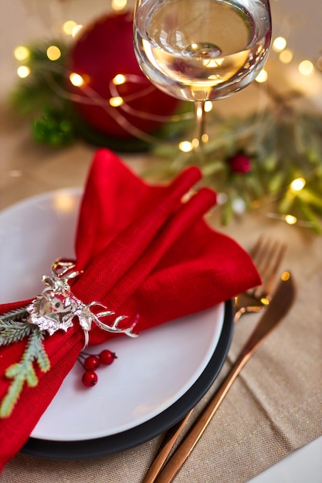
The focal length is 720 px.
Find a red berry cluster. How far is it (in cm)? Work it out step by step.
Pixel: (94, 364)
Opposite edges: (82, 382), (107, 349)
Size in pixels = √((107 − 82)² + (382 − 349)²) = 41 px
Actual size ≈ 2.8 cm
Depth = focal length × actual size ÷ size in pixels = 720 × 2.8 ÷ 41 = 49.2 cm
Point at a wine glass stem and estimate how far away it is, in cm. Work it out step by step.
Pixel: (200, 128)
Opposite edges: (199, 100), (201, 163)
Size in pixels = √((201 − 199)² + (163 − 100)²) = 63 px
Actual size ≈ 5.0 cm
Depth = focal length × actual size ÷ size in pixels = 720 × 5.0 ÷ 63 = 57.1 cm
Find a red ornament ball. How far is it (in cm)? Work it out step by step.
Pixel: (105, 85)
Opposite edges: (89, 25), (134, 137)
Size in pixels = √((134 − 89)² + (137 − 25)²) = 121 px
Actual size ≈ 10.9 cm
Depth = focal length × actual size ÷ size in pixels = 720 × 10.9 ÷ 121 = 64.9 cm
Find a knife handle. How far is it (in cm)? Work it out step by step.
Pixel: (199, 427)
Opposite edges: (162, 482), (247, 354)
Size in pixels = √((247 − 162)² + (482 − 354)²) = 154 px
Actual size ≈ 10.3 cm
Depth = focal length × actual size ÷ size in pixels = 720 × 10.3 ÷ 154 = 48.2 cm
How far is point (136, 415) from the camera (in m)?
0.46
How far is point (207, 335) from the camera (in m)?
0.49
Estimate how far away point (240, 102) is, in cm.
72.9
